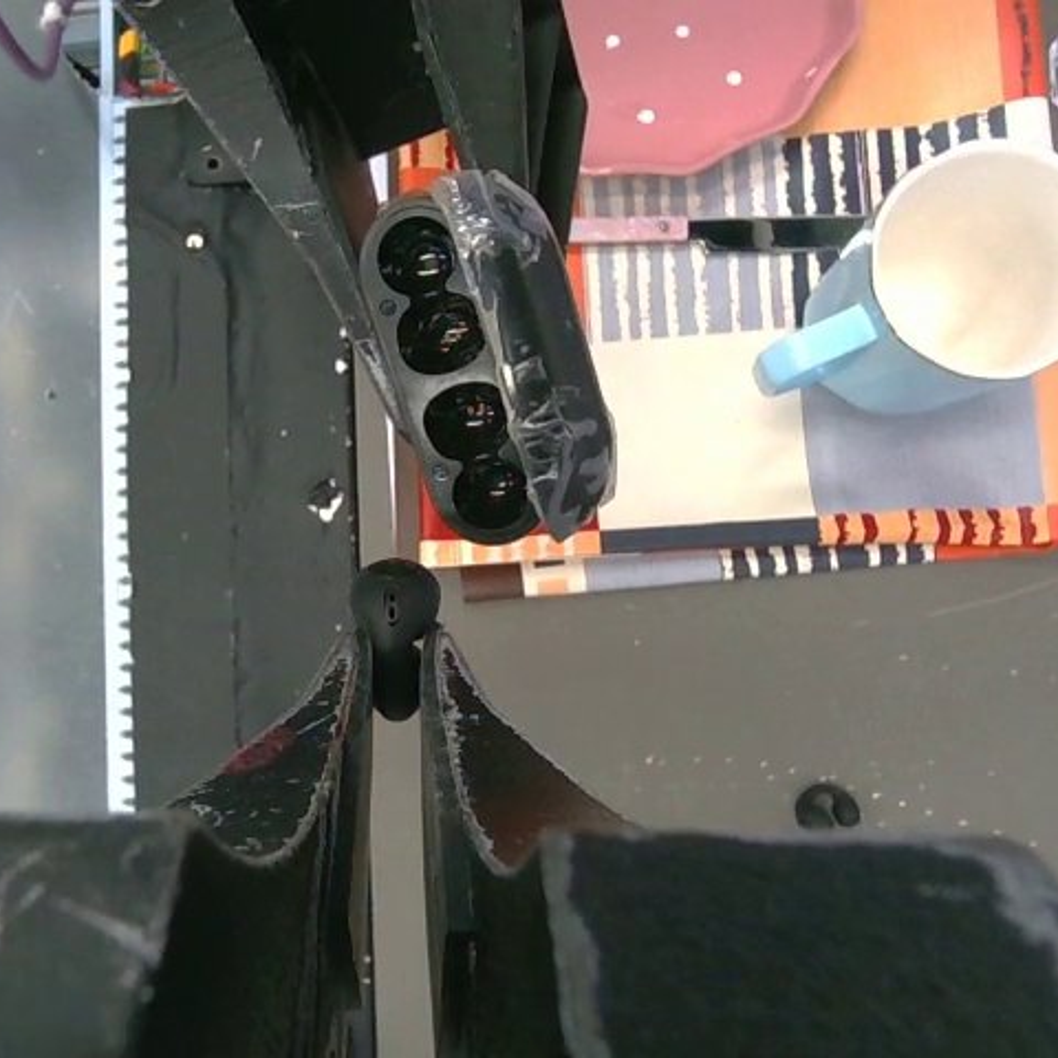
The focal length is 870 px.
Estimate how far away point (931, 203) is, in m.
0.306
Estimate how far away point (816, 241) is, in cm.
40.4
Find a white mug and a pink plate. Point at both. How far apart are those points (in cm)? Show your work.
White mug: pixel (984, 274), depth ≈ 32.6 cm
Pink plate: pixel (691, 78), depth ≈ 40.8 cm
Gap in the image plane ≈ 14.7 cm
Depth gap = 40.8 − 32.6 = 8.2 cm
Straight-line distance = √(gap in the image plane² + depth gap²) = √(14.7² + 8.2²) = 16.8 cm
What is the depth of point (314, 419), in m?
0.428
